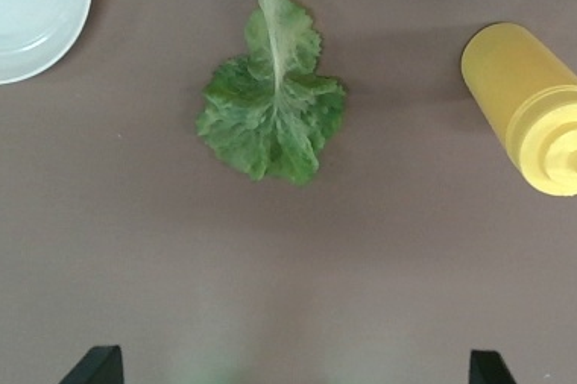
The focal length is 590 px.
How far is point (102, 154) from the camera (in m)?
0.52
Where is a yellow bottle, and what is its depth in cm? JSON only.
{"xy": [554, 125], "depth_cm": 33.1}
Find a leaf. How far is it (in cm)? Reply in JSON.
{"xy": [268, 119], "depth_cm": 48.8}
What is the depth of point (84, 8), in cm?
43.9
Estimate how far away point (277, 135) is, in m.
0.50
